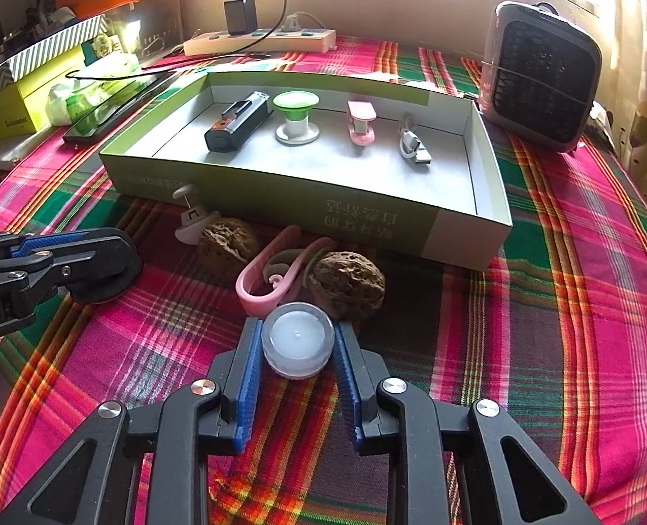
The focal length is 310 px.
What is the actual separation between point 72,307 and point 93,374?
0.046 m

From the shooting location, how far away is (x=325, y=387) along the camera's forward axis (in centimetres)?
11.8

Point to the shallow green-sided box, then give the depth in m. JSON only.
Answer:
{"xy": [276, 200], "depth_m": 0.148}

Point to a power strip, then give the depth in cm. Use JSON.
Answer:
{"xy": [259, 42], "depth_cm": 38.1}

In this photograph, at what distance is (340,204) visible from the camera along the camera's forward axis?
139 millimetres

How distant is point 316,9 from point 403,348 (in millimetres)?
604

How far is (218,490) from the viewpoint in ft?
0.292

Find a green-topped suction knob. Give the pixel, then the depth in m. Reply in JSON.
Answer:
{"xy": [295, 117], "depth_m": 0.204}

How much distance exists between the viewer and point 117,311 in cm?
13.3

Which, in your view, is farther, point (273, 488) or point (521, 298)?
point (521, 298)

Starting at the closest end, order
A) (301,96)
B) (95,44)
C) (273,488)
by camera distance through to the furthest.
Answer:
(273,488)
(301,96)
(95,44)

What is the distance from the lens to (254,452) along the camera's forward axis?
0.100 meters

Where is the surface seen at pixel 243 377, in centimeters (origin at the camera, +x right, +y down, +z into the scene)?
(-2.2, 3.3, 8.2)

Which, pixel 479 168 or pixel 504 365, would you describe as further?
pixel 479 168

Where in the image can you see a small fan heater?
(543, 76)

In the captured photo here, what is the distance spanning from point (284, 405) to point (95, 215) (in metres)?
0.181

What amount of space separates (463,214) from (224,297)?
114 mm

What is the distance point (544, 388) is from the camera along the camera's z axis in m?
0.113

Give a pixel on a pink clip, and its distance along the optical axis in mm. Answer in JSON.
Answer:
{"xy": [361, 122], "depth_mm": 200}

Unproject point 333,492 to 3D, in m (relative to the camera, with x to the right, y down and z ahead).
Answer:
(0.006, 0.085, 0.092)

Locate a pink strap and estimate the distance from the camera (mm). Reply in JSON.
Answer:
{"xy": [269, 276], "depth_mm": 135}

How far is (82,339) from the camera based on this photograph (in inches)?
4.76

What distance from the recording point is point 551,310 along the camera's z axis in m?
0.138
